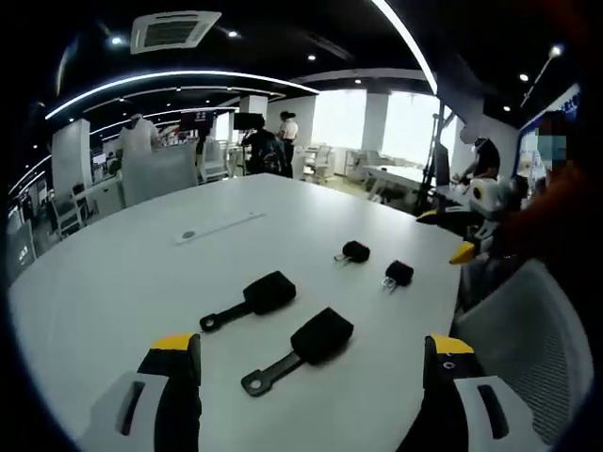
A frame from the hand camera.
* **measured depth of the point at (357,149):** 157 inches
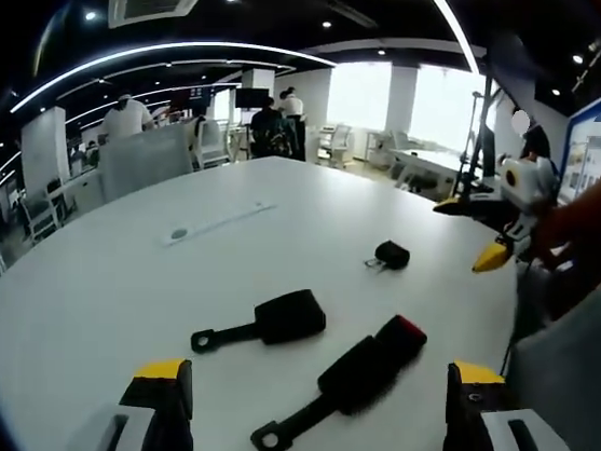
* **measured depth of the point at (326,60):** 162 inches
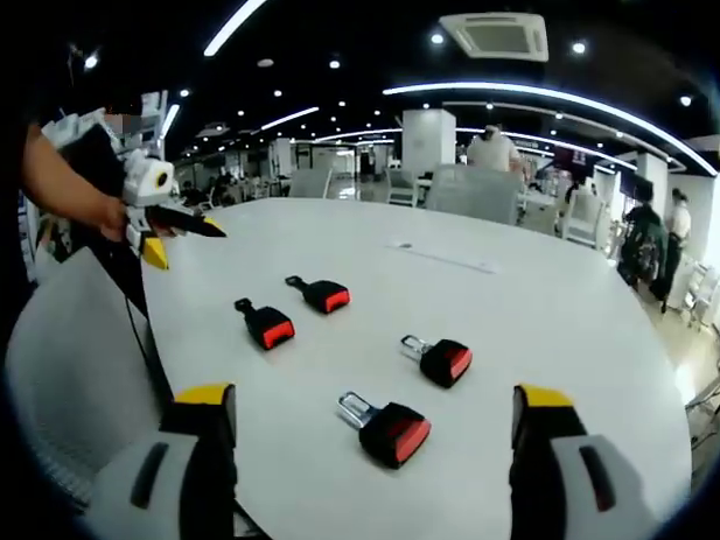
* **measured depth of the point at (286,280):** 18 inches
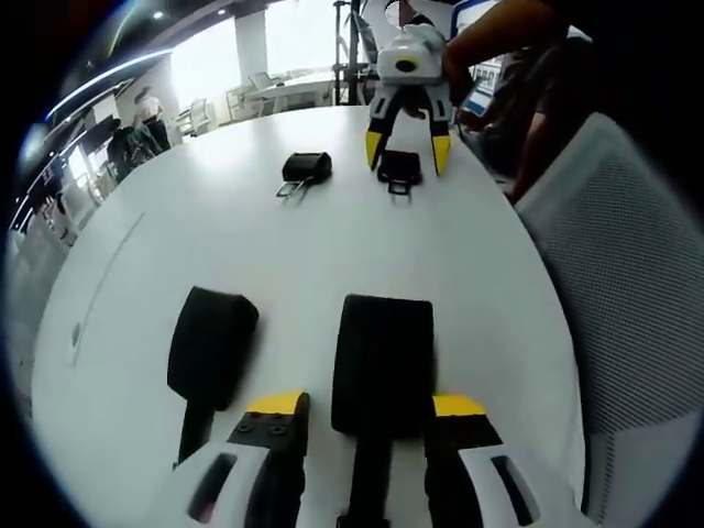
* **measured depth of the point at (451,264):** 7 inches
